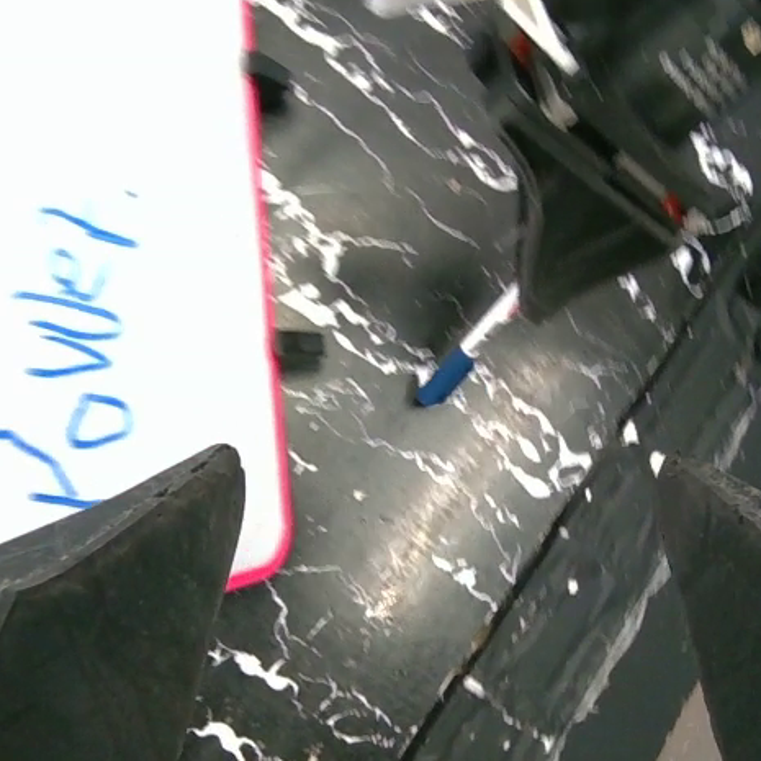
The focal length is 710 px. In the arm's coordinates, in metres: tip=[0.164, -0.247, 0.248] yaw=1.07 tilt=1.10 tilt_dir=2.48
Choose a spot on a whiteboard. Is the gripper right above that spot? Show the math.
Whiteboard: at (25, 303)
Spot straight below the gripper: (323, 492)
Offset right in the picture ≈ -0.111 m
Offset up in the picture ≈ 0.053 m
Picture right, in the arm's axes = (cos(yaw), sin(yaw)) = (cos(1.07), sin(1.07)) = (0.480, 0.877)
Picture up, in the arm's axes = (-sin(yaw), cos(yaw)) = (-0.877, 0.480)
Move = offset right × picture right + offset up × picture up = -0.111 × (0.480, 0.877) + 0.053 × (-0.877, 0.480) = (-0.100, -0.072) m
New position = tip + move = (0.164, -0.247) + (-0.100, -0.072) = (0.064, -0.319) m
Distance to move = √((-0.100)² + (-0.072)²) = 0.123 m
Lined up (within 0.02 m)? 0.123 ≥ 0.02, so no
